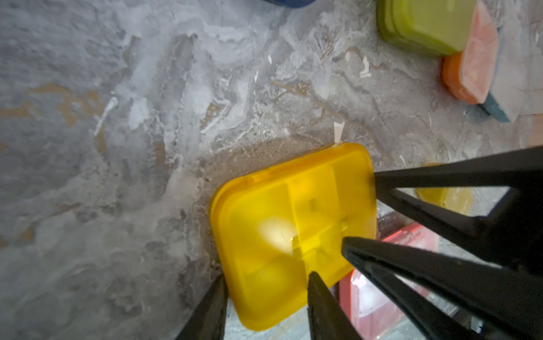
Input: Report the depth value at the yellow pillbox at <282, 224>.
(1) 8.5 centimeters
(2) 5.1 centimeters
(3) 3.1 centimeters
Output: (1)
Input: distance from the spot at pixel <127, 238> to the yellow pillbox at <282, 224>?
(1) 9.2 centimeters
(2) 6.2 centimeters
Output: (2)
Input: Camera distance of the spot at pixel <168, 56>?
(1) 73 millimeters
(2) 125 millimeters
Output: (1)
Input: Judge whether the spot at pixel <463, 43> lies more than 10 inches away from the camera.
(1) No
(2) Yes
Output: (1)
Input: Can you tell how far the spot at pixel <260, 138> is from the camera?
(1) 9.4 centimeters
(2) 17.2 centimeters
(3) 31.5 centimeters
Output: (1)
